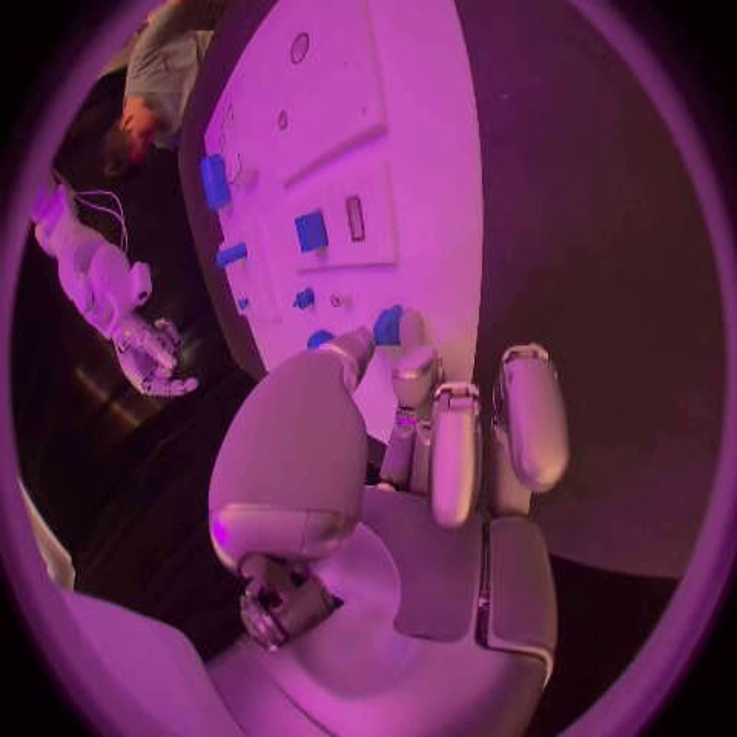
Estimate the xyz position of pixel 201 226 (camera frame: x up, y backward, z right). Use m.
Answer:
(0.251, -0.327, -0.379)

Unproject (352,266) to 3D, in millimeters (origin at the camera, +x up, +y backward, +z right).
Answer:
(63, -154, -16)

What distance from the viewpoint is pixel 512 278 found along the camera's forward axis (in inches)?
3.63

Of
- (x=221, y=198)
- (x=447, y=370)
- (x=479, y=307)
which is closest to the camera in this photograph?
(x=479, y=307)

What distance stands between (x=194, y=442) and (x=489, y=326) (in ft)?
4.032

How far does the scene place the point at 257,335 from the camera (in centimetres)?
35.2

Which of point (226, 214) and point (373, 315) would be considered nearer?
point (373, 315)

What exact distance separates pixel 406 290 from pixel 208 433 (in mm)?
1167

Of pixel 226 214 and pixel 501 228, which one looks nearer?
pixel 501 228

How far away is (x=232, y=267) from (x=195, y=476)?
2.727 ft

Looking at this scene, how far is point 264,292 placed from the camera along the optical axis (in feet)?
0.786

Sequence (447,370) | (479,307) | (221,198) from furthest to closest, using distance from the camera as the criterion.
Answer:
(221,198) > (447,370) > (479,307)

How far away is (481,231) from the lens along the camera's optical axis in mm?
92

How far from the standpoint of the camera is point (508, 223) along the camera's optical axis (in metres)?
0.081

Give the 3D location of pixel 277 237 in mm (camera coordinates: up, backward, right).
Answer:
(109, -188, -100)

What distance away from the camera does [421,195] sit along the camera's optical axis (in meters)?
0.101

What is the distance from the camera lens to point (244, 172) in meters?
0.152

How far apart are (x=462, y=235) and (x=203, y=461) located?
1.105 metres

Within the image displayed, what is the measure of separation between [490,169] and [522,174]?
0.052ft

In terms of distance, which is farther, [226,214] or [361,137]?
[226,214]

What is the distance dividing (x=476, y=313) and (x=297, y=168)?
15.9cm

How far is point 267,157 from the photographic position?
0.145 meters

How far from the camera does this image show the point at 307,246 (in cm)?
13.8
